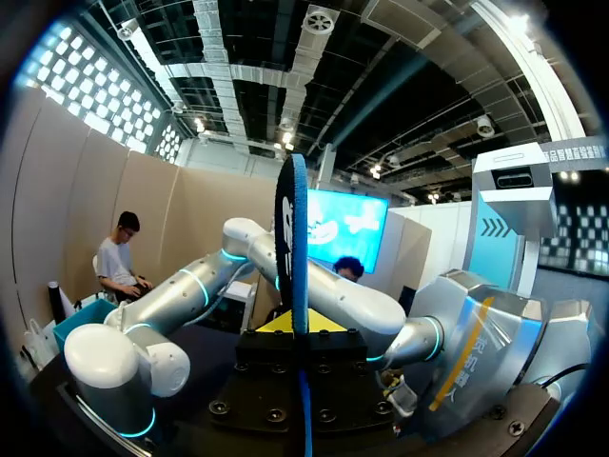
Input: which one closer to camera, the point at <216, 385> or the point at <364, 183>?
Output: The point at <216, 385>
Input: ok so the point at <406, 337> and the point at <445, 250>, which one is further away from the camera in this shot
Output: The point at <445, 250>
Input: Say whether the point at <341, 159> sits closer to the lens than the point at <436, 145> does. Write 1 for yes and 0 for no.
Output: 0
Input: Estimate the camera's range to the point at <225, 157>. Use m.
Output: 7.09 m
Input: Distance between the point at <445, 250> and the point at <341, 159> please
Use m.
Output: 5.31 m
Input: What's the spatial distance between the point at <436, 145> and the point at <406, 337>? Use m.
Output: 5.57 m
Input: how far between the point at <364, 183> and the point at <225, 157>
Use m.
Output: 5.54 m
